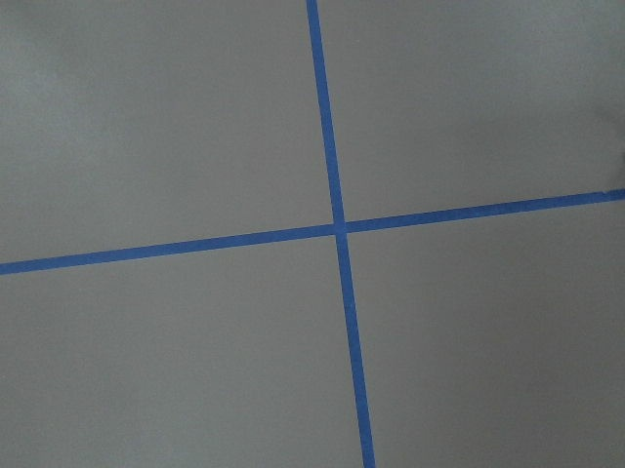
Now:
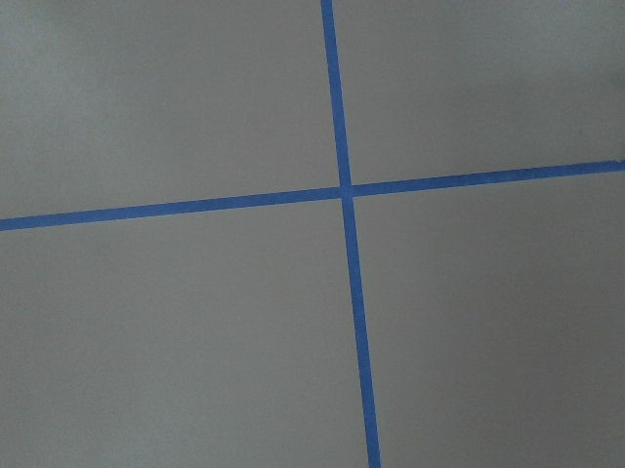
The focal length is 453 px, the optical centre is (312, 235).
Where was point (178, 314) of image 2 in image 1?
[178, 352]
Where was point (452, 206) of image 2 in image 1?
[443, 240]
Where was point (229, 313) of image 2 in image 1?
[229, 350]
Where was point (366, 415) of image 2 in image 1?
[364, 447]
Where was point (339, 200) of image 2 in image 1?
[333, 237]
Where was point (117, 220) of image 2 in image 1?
[118, 262]
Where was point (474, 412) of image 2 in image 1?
[469, 442]
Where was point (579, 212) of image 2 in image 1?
[567, 243]
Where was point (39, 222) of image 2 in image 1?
[42, 265]
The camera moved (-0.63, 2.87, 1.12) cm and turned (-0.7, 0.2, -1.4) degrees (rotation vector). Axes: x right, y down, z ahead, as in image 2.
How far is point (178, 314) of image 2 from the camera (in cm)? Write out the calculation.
Match in image 1: (178, 352)
Lens distortion: small
Corrected for the turn = (178, 352) rotated by (0.7, -0.2, 1.4) degrees = (174, 343)
Parallax in y = 343 - 314 = 29 px
Pixels from centre = 343 - 235 = 108 px
Depth = (focal length · move down - pixels from centre · move ahead) / parallax = (453 · 2.87 - 108 · 1.12) / 29 = (1300.11 - 120.96) / 29 = 1179.15 / 29 = 40.7 cm
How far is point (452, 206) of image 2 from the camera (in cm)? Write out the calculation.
Match in image 1: (443, 240)
Lens distortion: small
Corrected for the turn = (443, 240) rotated by (0.7, -0.2, 1.4) degrees = (441, 238)
Parallax in y = 238 - 206 = 32 px
Pixels from centre = 238 - 235 = 3 px
Depth = (focal length · move down - pixels from centre · move ahead) / parallax = (453 · 2.87 - 3 · 1.12) / 32 = (1300.11 - 3.36) / 32 = 1296.75 / 32 = 40.5 cm
